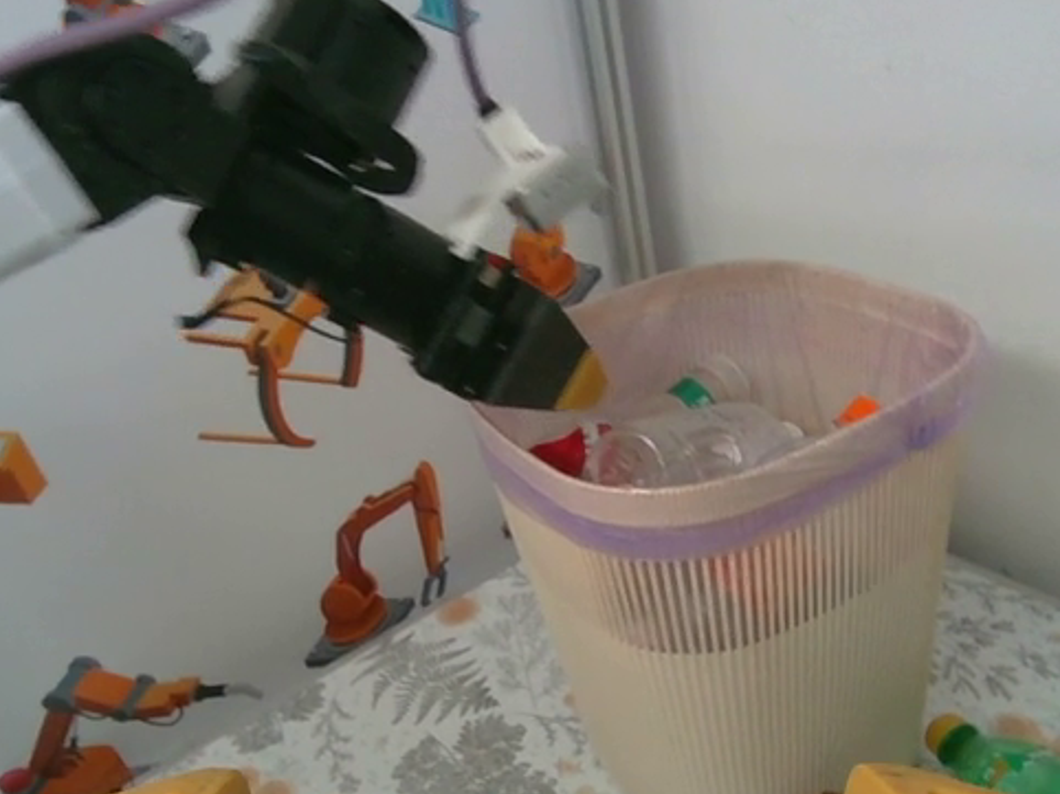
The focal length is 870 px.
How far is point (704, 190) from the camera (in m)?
0.855
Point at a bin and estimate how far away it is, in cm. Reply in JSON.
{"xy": [744, 619], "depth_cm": 41.2}
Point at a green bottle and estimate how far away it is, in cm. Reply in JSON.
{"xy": [1021, 770], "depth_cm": 48.8}
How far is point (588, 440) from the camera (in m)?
0.478
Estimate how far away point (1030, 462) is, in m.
0.685
